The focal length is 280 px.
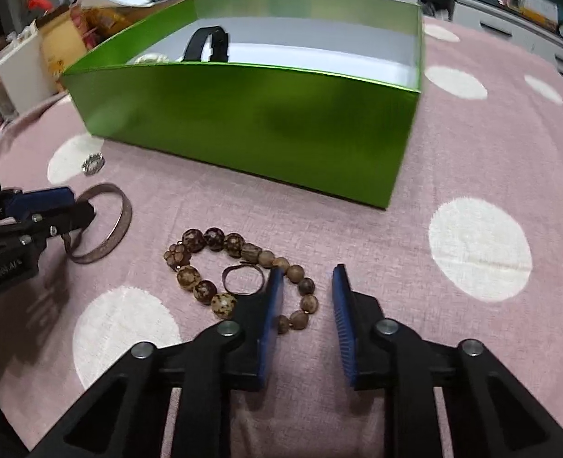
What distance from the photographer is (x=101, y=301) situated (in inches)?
5.22

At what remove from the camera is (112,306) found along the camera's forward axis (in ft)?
0.431

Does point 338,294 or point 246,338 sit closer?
point 246,338

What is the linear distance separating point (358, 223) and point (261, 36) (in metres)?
0.269

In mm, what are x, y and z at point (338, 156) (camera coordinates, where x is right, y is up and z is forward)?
(27, 35, 130)

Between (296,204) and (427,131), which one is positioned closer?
(296,204)

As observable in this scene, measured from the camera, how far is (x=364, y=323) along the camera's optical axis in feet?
0.276

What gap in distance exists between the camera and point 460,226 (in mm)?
139

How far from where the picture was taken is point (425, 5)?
3.805 ft

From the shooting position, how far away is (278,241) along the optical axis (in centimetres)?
14.6

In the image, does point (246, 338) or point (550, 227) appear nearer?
point (246, 338)

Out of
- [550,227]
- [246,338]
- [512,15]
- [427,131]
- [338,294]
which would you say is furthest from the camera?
[512,15]

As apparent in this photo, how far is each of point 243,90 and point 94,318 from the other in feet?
0.471

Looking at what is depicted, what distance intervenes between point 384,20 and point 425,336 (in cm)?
27.6

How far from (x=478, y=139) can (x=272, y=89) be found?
17.4 centimetres

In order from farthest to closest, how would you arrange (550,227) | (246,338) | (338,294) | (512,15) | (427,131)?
(512,15) > (427,131) > (550,227) > (338,294) > (246,338)

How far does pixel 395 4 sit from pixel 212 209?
252mm

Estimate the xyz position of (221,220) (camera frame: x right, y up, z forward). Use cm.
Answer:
(-3.3, 0.5, 15.6)

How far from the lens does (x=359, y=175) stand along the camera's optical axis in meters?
0.135

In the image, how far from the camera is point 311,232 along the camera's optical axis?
0.483 ft

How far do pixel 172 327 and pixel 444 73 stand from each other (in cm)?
33.5

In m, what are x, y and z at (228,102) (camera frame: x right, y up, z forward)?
(-0.027, 0.062, 0.128)

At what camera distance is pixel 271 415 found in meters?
0.100
